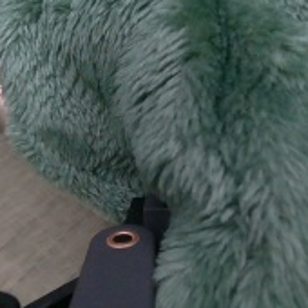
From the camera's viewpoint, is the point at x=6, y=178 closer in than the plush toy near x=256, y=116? no
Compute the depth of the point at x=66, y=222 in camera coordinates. approx. 29.5 centimetres
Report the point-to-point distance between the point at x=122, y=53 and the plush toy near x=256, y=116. approx. 3.2 centimetres
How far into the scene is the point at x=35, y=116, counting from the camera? approx. 9.7 centimetres
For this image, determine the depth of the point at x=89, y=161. approx. 10.0 centimetres
